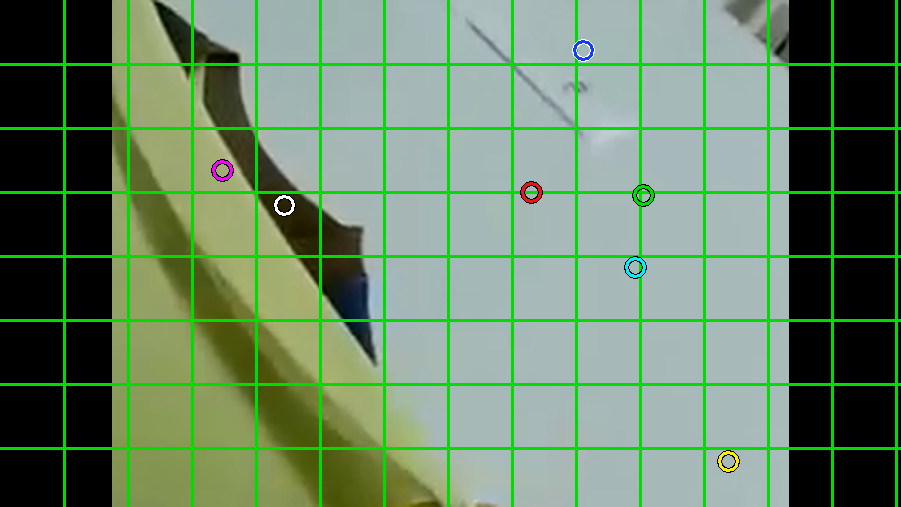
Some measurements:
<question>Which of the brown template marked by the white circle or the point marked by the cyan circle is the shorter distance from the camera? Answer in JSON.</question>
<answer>{"value": "brown template marked by the white circle"}</answer>
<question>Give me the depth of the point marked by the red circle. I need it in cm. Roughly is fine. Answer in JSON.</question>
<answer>{"value_cm": 24}</answer>
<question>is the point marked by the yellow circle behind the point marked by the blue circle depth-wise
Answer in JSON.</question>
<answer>{"value": false}</answer>
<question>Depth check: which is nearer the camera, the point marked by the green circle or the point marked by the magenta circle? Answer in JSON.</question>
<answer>{"value": "point marked by the magenta circle"}</answer>
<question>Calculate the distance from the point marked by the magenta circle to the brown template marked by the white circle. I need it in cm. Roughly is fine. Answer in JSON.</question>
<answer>{"value_cm": 3}</answer>
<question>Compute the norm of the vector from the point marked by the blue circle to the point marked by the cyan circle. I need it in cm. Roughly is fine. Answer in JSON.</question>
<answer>{"value_cm": 19}</answer>
